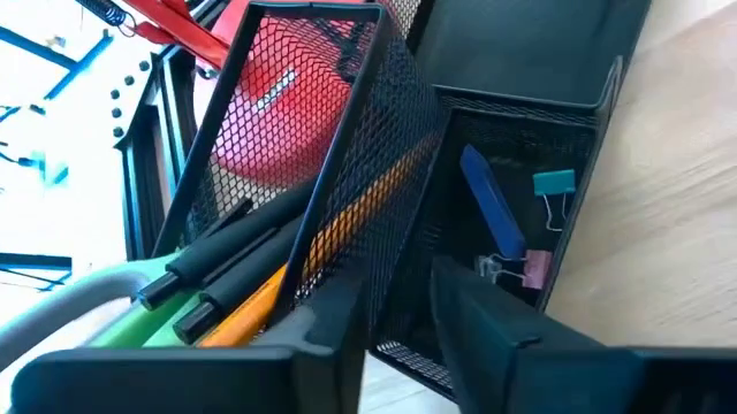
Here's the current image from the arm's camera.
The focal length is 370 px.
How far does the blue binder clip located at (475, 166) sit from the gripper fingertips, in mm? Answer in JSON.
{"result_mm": 78}
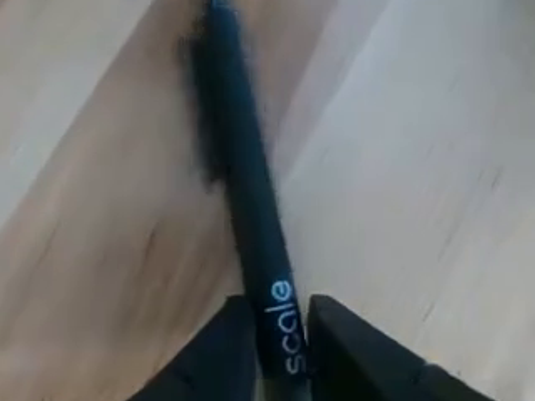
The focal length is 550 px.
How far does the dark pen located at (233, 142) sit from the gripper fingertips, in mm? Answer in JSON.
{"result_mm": 37}
